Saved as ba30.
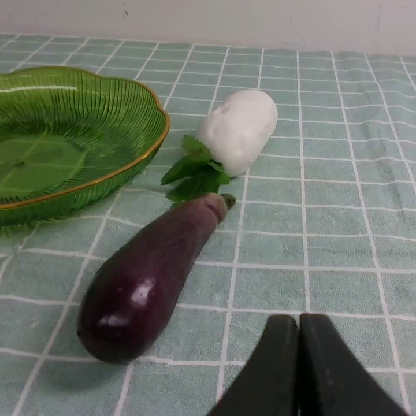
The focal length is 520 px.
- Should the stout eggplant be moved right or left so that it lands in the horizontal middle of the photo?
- right
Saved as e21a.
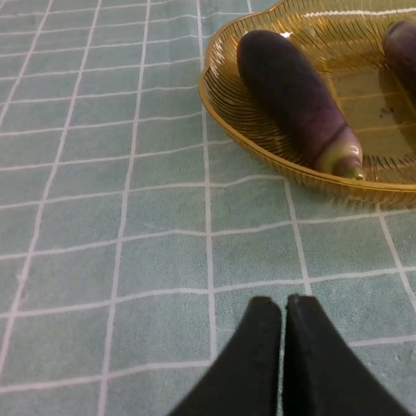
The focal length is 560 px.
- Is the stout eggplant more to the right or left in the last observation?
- right
